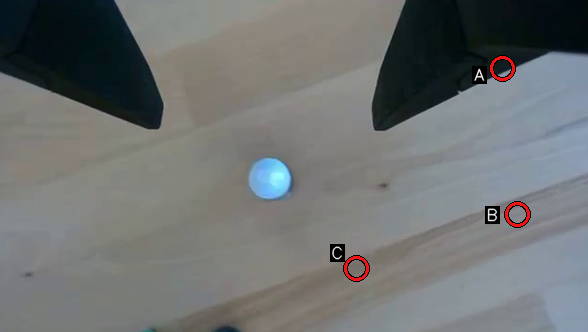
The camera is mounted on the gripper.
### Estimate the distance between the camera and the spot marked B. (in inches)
6.2

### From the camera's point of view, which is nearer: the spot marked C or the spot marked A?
spot marked A

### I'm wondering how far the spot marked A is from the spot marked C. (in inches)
4.8

